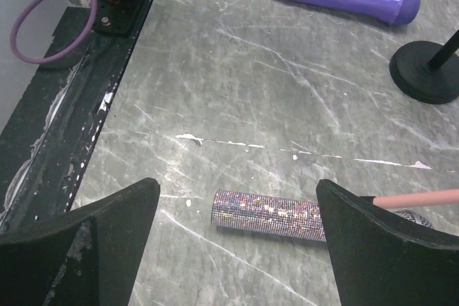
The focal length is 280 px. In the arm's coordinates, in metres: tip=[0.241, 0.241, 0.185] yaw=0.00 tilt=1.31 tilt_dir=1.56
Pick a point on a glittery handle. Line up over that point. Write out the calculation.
Glittery handle: at (255, 213)
Where the gripper would land: (234, 236)
Error right in the image ≈ 0.021 m
Error up in the image ≈ 0.017 m
Image right, in the arm's axes = (cos(yaw), sin(yaw)) = (cos(0.00), sin(0.00)) = (1.000, 0.000)
Image up, in the arm's axes = (-sin(yaw), cos(yaw)) = (0.000, 1.000)
Move = error right × image right + error up × image up = 0.021 × (1.000, 0.000) + 0.017 × (0.000, 1.000) = (0.021, 0.017) m
Goal = tip + move = (0.241, 0.241) + (0.021, 0.017) = (0.262, 0.258) m
Distance to move = √(0.021² + 0.017²) = 0.027 m
Lined up already (within 0.02 m)? 0.027 ≥ 0.02, so no
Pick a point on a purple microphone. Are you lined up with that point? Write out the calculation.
Purple microphone: at (393, 16)
Where the gripper would land: (234, 236)
Error right in the image ≈ 0.242 m
Error up in the image ≈ 0.328 m
Image right, in the arm's axes = (cos(yaw), sin(yaw)) = (cos(0.00), sin(0.00)) = (1.000, 0.000)
Image up, in the arm's axes = (-sin(yaw), cos(yaw)) = (0.000, 1.000)
Move = error right × image right + error up × image up = 0.242 × (1.000, 0.000) + 0.328 × (0.000, 1.000) = (0.242, 0.328) m
Goal = tip + move = (0.241, 0.241) + (0.242, 0.328) = (0.483, 0.569) m
Distance to move = √(0.242² + 0.328²) = 0.408 m
Lined up (within 0.02 m)? 0.408 ≥ 0.02, so no
